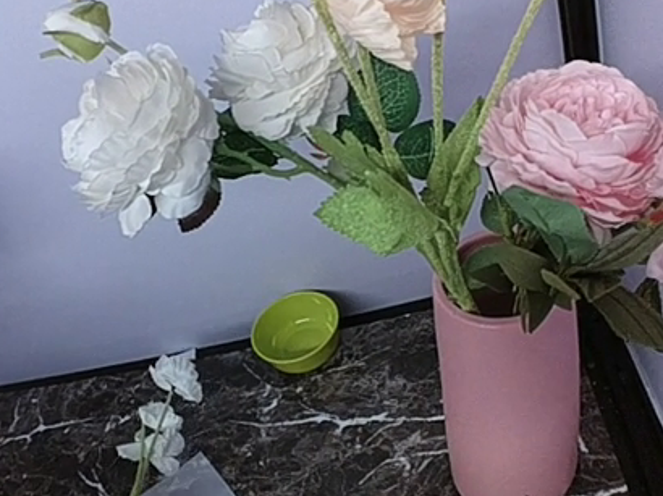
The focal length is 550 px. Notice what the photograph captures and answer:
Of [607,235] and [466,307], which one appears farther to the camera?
[466,307]

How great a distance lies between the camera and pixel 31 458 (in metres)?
0.686

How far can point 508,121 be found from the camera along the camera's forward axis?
0.630ft

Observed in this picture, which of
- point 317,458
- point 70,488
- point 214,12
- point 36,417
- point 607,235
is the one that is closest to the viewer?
point 607,235

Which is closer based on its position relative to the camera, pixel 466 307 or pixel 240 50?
pixel 240 50

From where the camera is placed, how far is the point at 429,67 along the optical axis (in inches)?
20.87

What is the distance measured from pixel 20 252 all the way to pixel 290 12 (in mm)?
591

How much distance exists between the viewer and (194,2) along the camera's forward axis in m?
0.477

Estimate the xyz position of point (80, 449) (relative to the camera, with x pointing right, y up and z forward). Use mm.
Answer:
(-346, -280, 677)

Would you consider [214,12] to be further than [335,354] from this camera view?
No

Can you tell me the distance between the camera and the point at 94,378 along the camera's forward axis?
30.64 inches

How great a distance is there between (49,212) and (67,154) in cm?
48.0

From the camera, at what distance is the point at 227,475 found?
59.0cm

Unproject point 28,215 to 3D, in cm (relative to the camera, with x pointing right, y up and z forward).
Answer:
(-37.7, 4.2, 61.9)

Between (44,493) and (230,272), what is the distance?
0.403m

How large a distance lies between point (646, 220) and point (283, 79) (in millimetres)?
150

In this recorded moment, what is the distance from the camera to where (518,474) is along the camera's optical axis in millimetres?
397

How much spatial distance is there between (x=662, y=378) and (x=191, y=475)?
1.786ft

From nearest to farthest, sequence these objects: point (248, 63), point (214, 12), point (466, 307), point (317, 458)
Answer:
point (248, 63)
point (466, 307)
point (214, 12)
point (317, 458)

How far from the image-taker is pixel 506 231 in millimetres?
208

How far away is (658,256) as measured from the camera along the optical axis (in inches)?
5.90

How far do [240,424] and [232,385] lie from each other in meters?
0.064

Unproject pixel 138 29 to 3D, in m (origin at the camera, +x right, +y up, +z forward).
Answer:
(-0.186, 0.214, 0.489)
